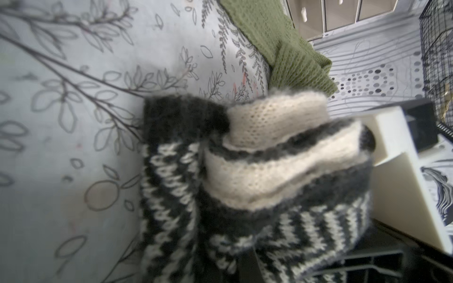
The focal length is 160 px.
Operator: Is the fabric at (x=301, y=68) inside 90 mm of the manipulator's finger tips?
Robot: no
